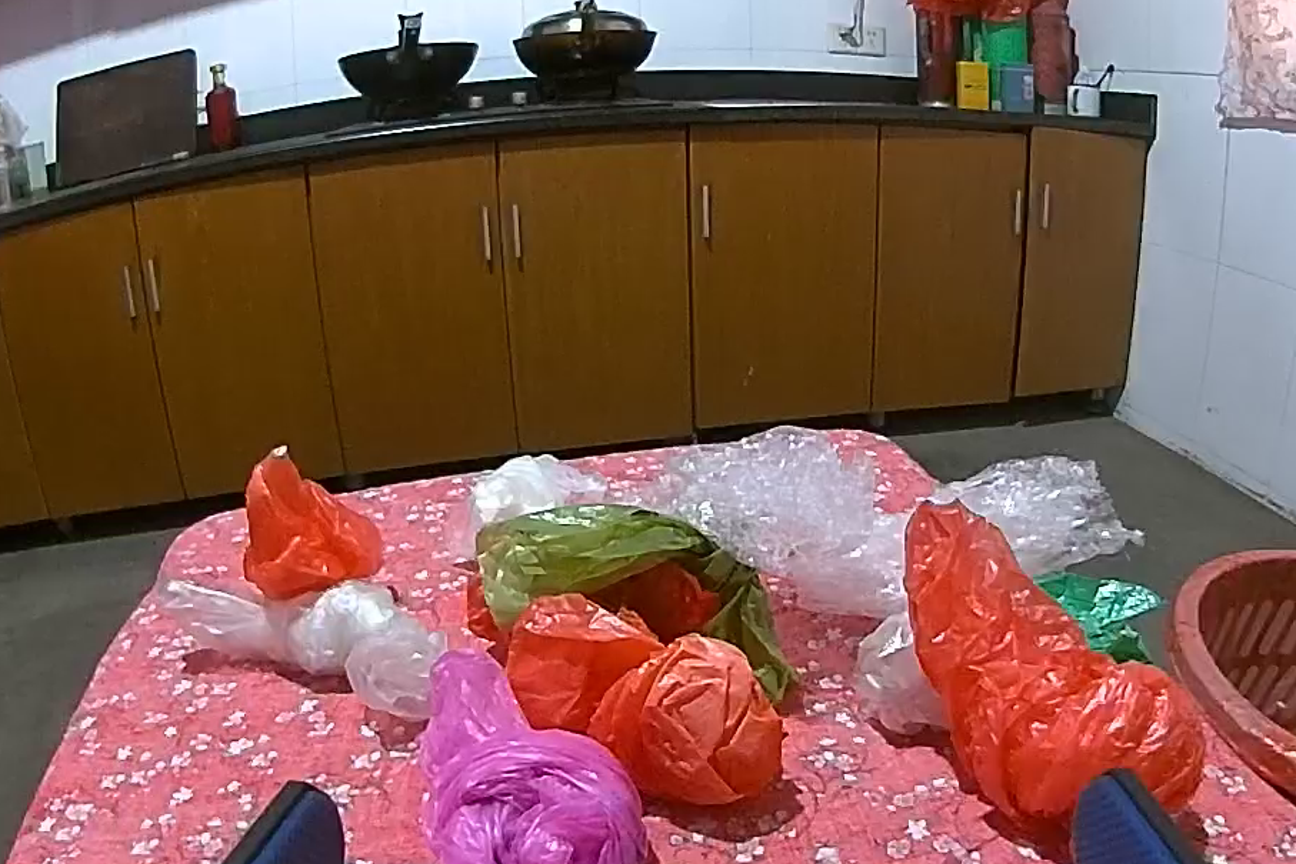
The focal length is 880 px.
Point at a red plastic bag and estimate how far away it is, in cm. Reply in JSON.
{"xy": [693, 727], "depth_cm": 30.4}
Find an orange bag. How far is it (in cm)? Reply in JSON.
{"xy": [1042, 709], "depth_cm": 29.6}
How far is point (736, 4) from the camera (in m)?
2.015
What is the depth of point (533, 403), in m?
1.805
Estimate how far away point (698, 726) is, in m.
0.304
